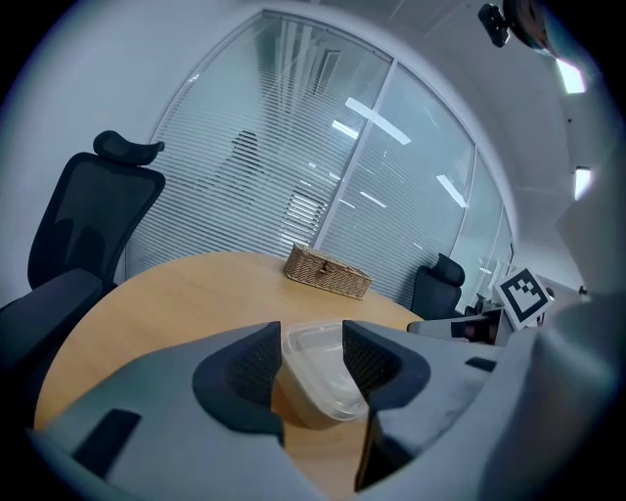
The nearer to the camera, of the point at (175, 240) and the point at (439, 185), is the point at (175, 240).
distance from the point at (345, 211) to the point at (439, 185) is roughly 821 millimetres
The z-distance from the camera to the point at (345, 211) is 764 millimetres.
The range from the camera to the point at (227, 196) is 630 millimetres.
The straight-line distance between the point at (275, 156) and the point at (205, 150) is 360 millimetres.
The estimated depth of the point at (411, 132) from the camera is 718 millimetres.
